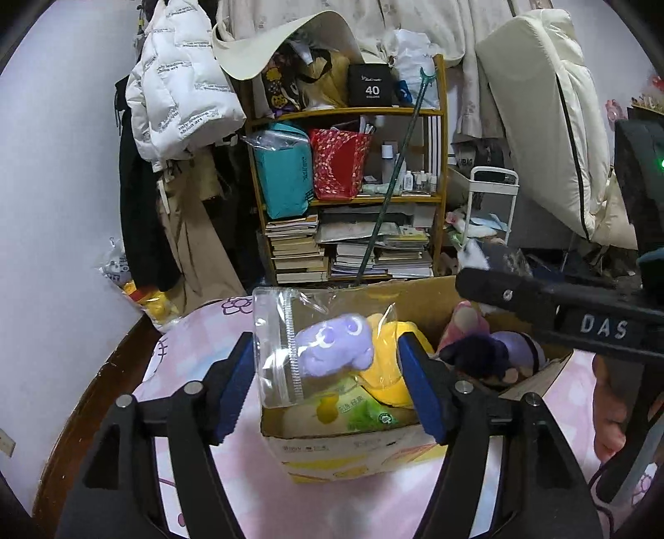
**is the point at (496, 156) behind the point at (377, 186) depth-wise**
no

**Which is the more distant of the point at (269, 77) and the point at (319, 446)?**
The point at (269, 77), I'd say.

**how far is it the point at (377, 186) to the point at (514, 360)**
Best guess: 84.6 centimeters.

